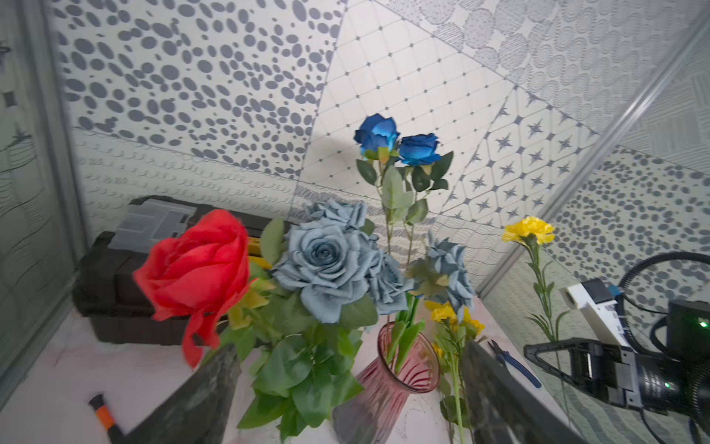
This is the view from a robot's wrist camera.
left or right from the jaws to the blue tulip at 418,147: right
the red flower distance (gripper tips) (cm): 10.2
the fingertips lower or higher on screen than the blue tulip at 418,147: lower
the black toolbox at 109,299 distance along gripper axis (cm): 20.5
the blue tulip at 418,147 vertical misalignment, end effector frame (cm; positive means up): +0.8
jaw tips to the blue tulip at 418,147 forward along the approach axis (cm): 30.6
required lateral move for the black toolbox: left
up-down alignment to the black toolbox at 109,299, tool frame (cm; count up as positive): -17.4
